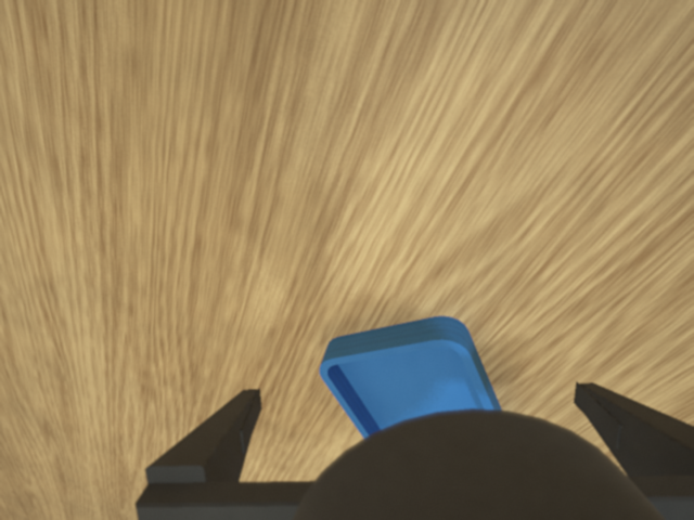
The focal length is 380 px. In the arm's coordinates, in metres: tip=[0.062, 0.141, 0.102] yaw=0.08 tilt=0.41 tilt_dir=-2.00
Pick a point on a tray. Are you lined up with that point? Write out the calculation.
Tray: at (407, 374)
Spot straight below the gripper: (424, 297)
Error right in the image: about -0.004 m
Error up in the image: about -0.047 m
Image right, in the arm's axes = (cos(yaw), sin(yaw)) = (cos(0.08), sin(0.08)) = (0.997, 0.080)
Image up, in the arm's axes = (-sin(yaw), cos(yaw)) = (-0.080, 0.997)
Move = error right * image right + error up * image up = -0.004 * (0.997, 0.080) + (-0.047) * (-0.080, 0.997) = (0.000, -0.047) m
Goal = tip + move = (0.062, 0.141) + (0.000, -0.047) = (0.062, 0.094) m
Distance to move = sqrt(0.000^2 + (-0.047)^2) = 0.047 m
Lined up (within 0.02 m)? 0.047 >= 0.02, so no
